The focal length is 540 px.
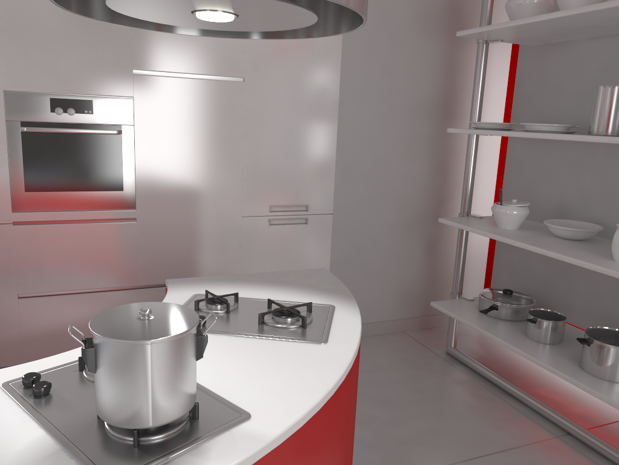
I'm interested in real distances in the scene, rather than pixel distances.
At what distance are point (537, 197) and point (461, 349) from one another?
3.64ft

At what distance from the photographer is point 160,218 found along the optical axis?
3.00m

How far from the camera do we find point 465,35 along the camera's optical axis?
2.85 metres

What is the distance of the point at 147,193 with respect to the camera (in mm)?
2947

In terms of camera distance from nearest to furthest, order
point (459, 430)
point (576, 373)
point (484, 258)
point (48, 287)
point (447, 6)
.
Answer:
point (576, 373), point (459, 430), point (48, 287), point (447, 6), point (484, 258)

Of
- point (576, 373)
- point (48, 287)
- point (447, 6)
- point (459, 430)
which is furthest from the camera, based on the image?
point (447, 6)

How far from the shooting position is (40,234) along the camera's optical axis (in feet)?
9.12

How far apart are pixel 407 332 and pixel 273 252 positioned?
3.93 ft

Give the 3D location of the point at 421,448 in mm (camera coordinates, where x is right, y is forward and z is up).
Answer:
(513, 2451, -985)

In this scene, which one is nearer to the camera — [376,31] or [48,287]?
[48,287]

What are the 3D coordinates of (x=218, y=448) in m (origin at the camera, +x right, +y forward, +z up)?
(-0.16, 0.93, -0.38)

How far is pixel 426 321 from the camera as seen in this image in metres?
3.88

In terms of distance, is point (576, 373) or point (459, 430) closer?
point (576, 373)

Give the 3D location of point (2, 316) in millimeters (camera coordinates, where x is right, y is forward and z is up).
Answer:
(-1599, 2789, -436)

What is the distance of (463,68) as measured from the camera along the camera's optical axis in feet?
11.7

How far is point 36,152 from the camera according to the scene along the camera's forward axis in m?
2.70

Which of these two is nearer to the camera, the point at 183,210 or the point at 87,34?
the point at 87,34

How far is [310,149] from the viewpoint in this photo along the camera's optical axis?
327cm

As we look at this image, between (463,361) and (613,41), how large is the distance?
1943 mm

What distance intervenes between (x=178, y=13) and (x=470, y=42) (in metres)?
2.88

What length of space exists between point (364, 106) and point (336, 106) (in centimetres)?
20

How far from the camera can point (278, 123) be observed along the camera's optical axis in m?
3.16

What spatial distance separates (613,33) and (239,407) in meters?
2.59
